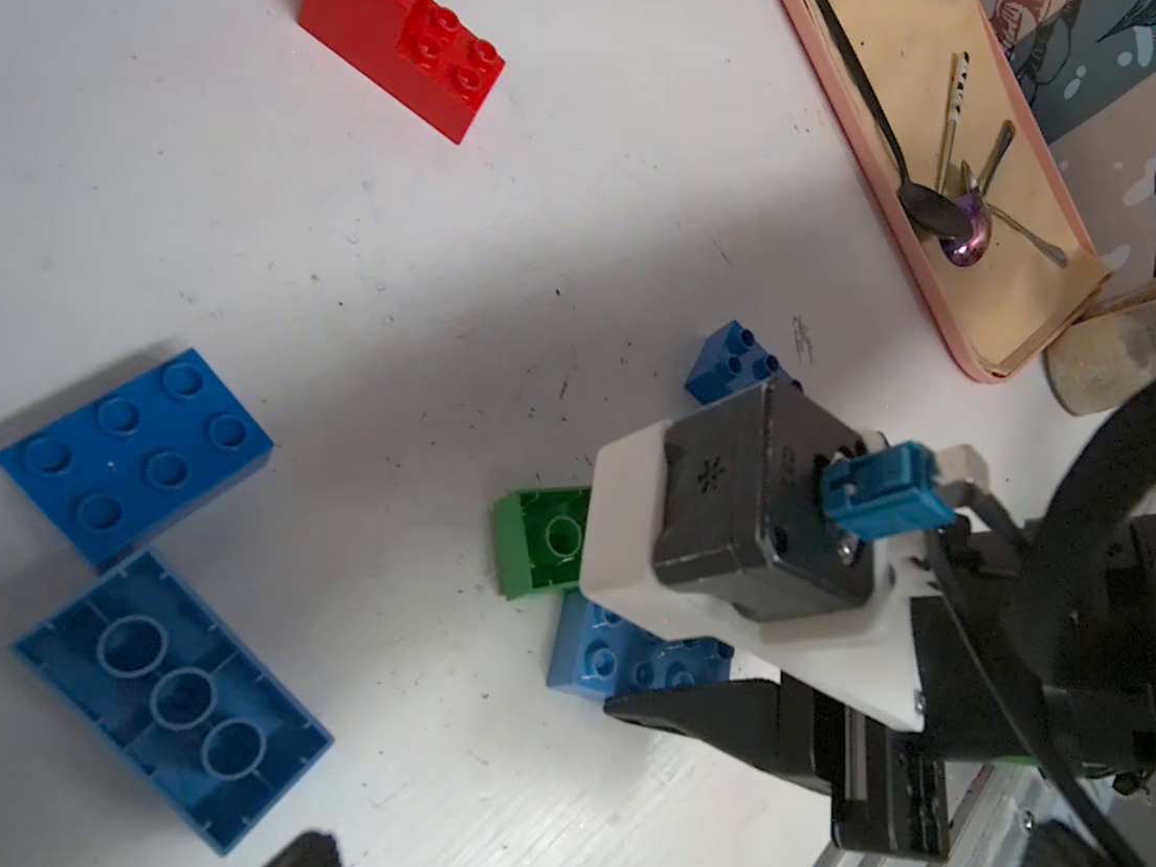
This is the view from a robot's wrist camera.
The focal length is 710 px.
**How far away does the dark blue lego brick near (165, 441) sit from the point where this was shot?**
17.9 centimetres

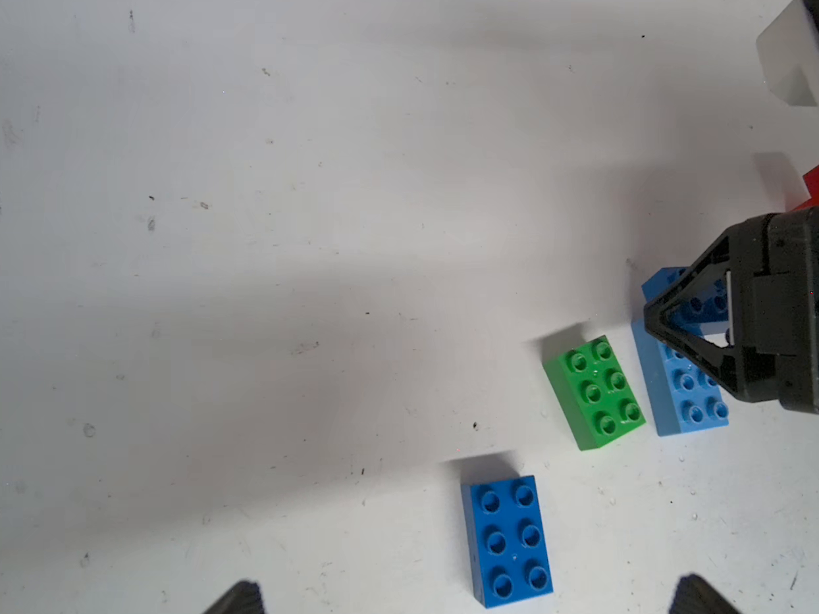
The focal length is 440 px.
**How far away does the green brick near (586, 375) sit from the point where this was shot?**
22.9 centimetres

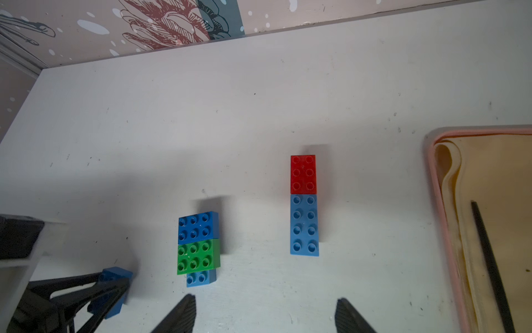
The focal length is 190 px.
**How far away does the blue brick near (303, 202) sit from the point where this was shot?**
22.1 centimetres

